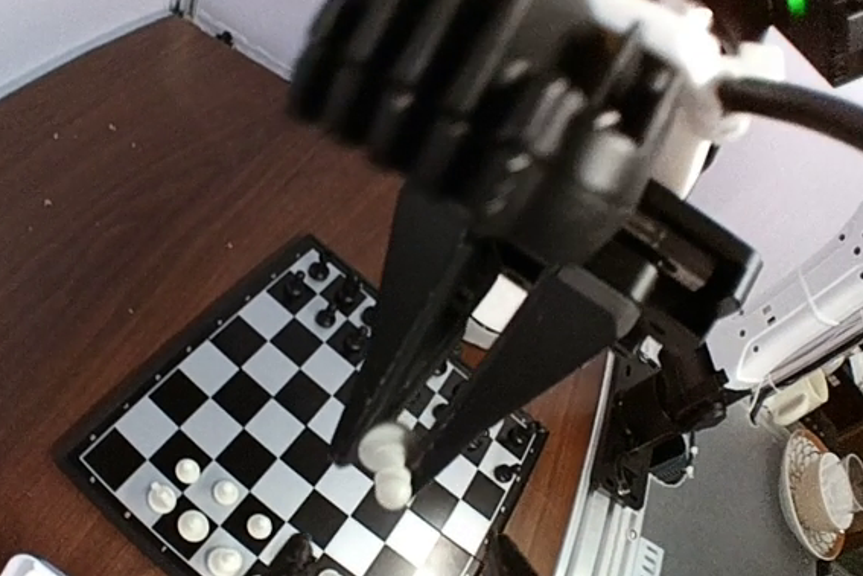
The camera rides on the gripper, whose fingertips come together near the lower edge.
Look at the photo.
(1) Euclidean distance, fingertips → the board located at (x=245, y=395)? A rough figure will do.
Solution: approx. 0.28 m
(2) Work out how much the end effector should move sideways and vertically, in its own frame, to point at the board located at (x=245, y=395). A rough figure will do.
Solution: 0.11 m left; 0.12 m down
